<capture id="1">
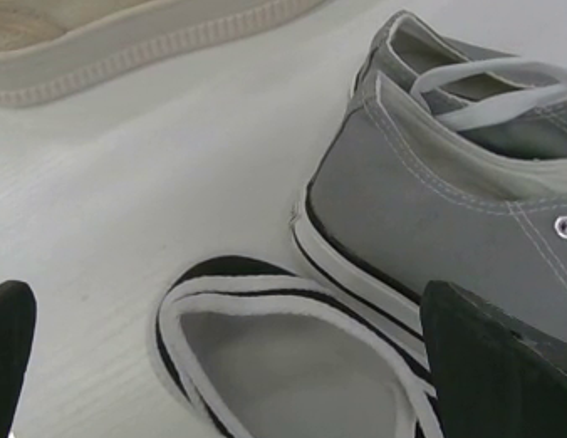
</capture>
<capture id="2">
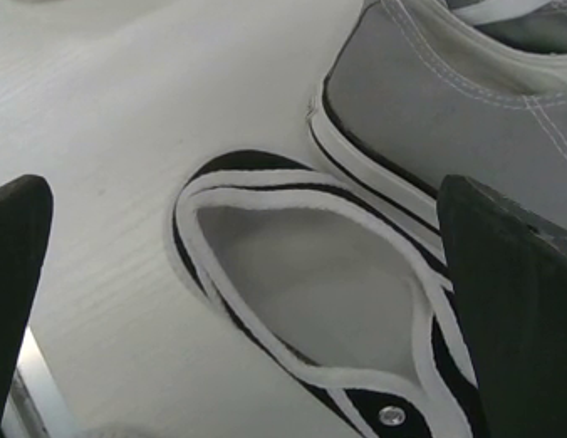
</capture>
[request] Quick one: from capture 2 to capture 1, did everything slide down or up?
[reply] Down
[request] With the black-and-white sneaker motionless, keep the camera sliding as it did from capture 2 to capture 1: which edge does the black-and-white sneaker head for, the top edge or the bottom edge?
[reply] The bottom edge
